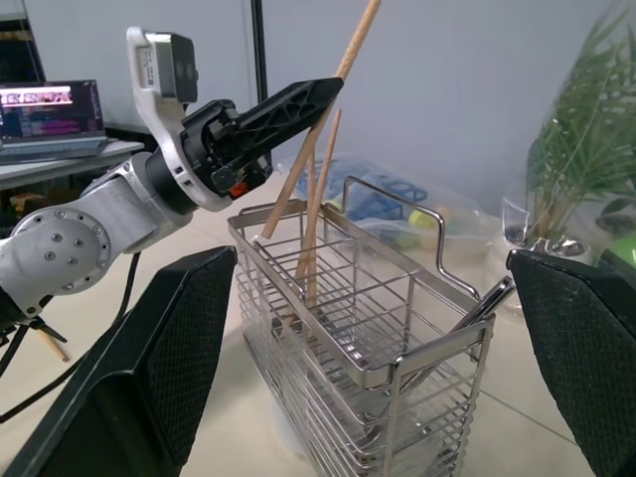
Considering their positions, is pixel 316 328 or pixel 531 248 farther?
pixel 531 248

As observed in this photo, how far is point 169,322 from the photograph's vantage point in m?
0.064

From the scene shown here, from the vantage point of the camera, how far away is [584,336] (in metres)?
0.070

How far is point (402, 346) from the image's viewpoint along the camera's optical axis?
292 mm

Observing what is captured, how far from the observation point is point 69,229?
0.781ft

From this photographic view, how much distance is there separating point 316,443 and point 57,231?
0.218m

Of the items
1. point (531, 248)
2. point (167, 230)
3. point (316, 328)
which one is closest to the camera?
point (316, 328)

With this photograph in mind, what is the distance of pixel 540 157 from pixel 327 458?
321mm

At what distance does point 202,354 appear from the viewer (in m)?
0.076

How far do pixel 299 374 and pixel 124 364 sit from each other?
230 mm

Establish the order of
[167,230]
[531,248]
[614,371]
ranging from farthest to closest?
[531,248], [167,230], [614,371]

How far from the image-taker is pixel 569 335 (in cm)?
7.5

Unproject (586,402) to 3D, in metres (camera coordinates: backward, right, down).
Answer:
(-0.070, 0.049, 0.030)

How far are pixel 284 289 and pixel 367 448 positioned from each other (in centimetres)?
9.5

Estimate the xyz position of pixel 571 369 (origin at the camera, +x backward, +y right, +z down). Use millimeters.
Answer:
(-74, 49, 25)

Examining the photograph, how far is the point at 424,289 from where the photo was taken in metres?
0.237

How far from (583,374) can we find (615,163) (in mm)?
360

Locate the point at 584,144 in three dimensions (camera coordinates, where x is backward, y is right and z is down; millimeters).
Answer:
(-343, 239, -82)

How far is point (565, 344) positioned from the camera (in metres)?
0.076

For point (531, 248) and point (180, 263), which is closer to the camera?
point (180, 263)

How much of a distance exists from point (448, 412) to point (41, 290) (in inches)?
10.04

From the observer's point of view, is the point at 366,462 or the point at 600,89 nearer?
the point at 366,462

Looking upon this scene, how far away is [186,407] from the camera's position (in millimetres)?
69
